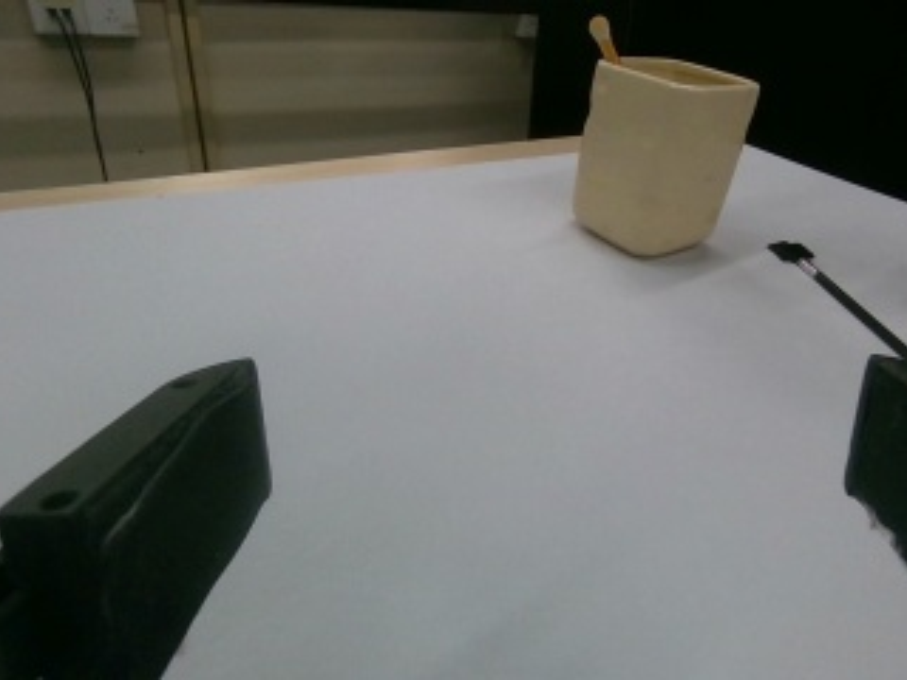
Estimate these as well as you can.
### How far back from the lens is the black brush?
38.4 centimeters.

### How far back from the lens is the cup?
36.5 centimeters.

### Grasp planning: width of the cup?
9.8 centimeters wide.

